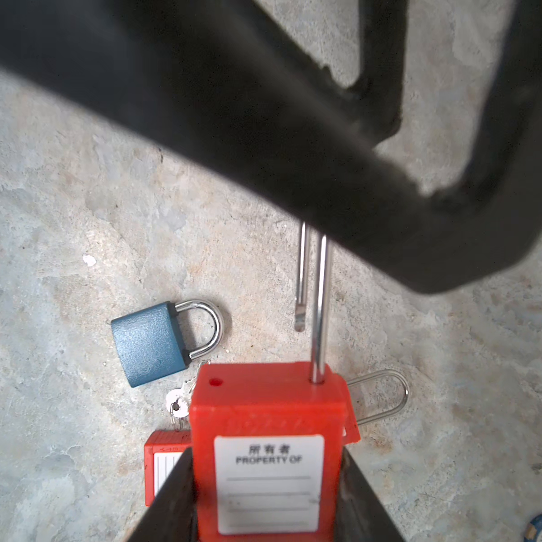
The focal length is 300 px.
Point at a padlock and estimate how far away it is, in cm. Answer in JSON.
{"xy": [147, 335], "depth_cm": 19.7}
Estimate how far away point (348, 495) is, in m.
0.074
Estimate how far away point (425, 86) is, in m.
0.215
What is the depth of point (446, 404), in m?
0.219
